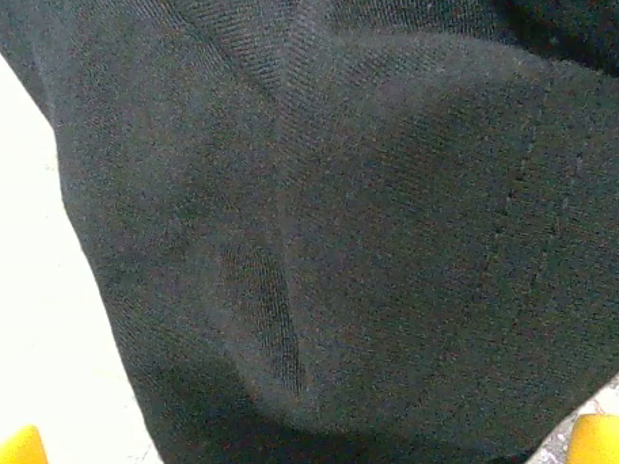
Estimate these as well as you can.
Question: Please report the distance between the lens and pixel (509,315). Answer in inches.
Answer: 2.9 inches.

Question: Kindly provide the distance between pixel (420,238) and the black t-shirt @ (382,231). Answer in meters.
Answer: 0.005 meters.

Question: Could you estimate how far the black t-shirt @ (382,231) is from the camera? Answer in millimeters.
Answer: 75 millimeters.

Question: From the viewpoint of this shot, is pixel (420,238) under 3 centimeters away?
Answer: No.

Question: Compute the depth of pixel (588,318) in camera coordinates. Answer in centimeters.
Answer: 7.0 centimeters.

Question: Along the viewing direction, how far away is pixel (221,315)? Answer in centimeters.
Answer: 10.1 centimeters.

